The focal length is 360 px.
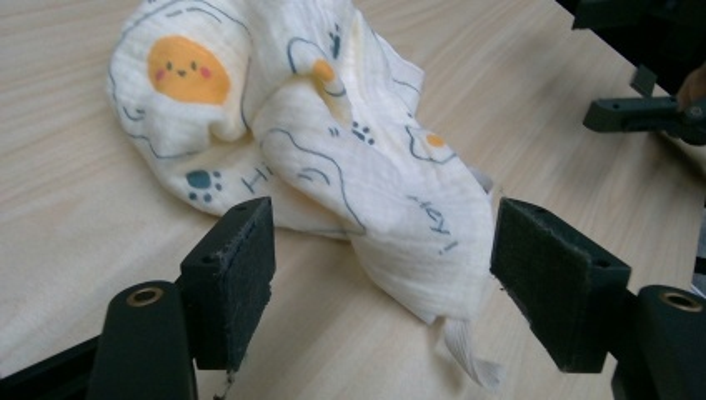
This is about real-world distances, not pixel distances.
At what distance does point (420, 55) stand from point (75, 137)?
206mm

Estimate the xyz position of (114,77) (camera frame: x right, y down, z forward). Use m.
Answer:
(-0.094, -0.048, 0.140)

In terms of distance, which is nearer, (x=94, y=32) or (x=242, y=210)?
(x=242, y=210)

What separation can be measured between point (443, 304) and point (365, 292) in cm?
3.4

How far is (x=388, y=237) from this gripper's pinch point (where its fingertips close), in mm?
19

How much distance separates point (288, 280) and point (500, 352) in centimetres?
10.3

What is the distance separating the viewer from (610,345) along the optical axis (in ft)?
0.23

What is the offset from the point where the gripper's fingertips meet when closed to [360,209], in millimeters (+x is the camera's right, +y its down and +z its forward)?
(-7, -4, 14)

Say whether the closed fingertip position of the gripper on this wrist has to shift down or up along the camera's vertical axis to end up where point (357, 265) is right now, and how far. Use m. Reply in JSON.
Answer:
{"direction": "down", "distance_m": 0.022}

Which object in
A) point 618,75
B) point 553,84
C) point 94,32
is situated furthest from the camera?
point 618,75

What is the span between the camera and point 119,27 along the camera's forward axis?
0.18 m

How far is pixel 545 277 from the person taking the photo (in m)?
0.08

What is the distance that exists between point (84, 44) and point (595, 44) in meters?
0.41

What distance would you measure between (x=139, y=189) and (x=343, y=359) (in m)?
0.11

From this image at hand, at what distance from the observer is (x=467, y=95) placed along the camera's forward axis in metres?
0.25

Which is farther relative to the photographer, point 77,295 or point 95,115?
point 95,115

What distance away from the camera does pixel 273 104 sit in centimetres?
13.8

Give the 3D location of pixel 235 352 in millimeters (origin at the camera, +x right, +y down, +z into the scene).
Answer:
(-24, 31, 73)

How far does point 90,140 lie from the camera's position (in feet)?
0.49

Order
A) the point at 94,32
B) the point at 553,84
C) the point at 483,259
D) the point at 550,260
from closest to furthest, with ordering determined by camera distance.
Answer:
the point at 550,260, the point at 483,259, the point at 94,32, the point at 553,84

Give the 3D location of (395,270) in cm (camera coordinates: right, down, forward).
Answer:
(1.7, 2.8, 14.2)

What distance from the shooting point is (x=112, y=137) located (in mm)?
153

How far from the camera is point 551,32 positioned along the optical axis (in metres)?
0.33

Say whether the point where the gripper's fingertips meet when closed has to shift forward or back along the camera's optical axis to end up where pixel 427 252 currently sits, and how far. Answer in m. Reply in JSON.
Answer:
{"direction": "forward", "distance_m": 0.026}

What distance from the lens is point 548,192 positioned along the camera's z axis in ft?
0.75

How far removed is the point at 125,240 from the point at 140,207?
0.01 meters
